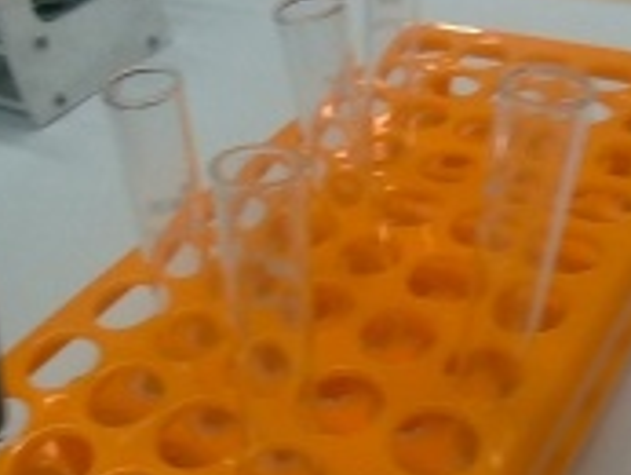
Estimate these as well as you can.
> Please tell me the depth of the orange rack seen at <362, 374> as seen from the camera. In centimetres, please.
17.5 cm
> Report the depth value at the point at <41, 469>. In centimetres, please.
17.1 cm
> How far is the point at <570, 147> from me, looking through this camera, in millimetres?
135 mm
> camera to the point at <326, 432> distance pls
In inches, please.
6.6 in
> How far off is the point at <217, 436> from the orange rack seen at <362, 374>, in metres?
0.035 m
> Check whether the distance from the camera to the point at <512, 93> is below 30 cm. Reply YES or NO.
YES
